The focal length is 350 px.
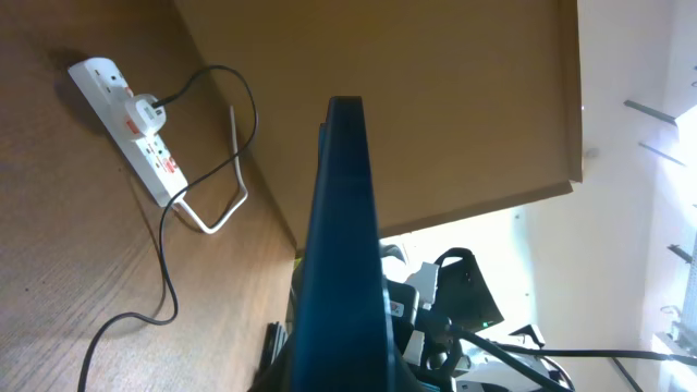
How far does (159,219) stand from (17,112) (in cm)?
19.8

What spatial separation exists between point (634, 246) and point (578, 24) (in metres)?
3.340

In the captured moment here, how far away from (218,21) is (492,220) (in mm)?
2915

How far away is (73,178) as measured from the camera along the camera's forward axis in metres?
0.381

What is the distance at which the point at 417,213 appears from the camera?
39.19 inches

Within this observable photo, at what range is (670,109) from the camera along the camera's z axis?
2.610 metres

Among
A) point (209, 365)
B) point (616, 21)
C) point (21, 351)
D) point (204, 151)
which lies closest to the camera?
point (21, 351)

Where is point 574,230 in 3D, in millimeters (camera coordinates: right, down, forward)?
(2025, 301, 3156)

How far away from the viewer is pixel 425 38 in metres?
0.768

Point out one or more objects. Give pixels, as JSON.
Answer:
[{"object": "phone", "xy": [343, 250]}]

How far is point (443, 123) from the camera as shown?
0.862m

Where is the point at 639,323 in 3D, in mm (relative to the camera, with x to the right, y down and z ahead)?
(3002, 1313, 3613)

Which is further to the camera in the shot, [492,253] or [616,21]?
[492,253]

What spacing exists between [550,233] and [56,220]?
3.554m

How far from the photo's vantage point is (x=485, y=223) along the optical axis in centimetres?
316.6

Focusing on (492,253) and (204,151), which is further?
(492,253)

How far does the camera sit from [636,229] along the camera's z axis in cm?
309.7

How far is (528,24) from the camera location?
0.752m
